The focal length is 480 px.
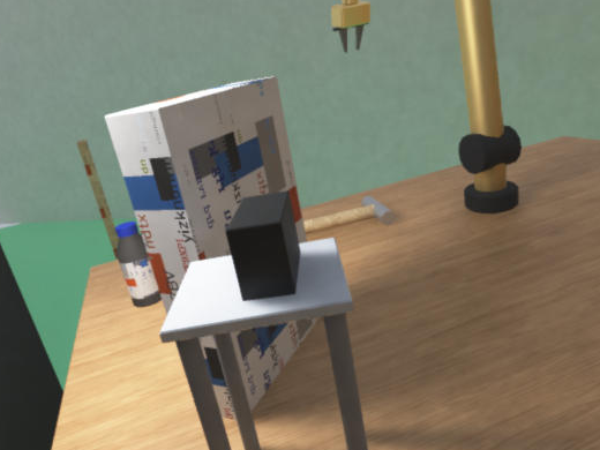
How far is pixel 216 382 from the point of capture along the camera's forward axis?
1.460 ft

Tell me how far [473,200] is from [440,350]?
40.2cm

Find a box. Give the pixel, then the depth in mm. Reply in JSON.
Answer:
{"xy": [264, 246], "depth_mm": 274}

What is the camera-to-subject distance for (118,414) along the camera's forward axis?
1.618 ft

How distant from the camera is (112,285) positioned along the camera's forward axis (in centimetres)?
81.6

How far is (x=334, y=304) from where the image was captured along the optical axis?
26.8 centimetres

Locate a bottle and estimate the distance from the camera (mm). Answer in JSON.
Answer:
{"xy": [136, 265], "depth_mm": 694}

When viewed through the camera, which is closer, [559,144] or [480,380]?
[480,380]

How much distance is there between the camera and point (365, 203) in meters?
0.93

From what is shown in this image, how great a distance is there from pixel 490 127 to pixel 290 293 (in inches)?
24.81

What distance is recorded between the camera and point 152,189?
0.38 metres

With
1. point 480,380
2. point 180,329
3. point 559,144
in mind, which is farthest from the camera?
point 559,144

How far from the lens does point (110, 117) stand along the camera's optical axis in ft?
1.23

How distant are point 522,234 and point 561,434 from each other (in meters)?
0.40

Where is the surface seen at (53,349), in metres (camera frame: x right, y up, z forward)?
(-1.186, -0.597, 2.275)

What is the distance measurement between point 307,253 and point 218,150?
0.14 metres

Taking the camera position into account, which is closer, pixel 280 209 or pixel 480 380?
pixel 280 209

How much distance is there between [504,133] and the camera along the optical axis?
79.8 cm

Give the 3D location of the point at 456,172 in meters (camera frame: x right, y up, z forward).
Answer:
(0.354, 0.119, 1.080)
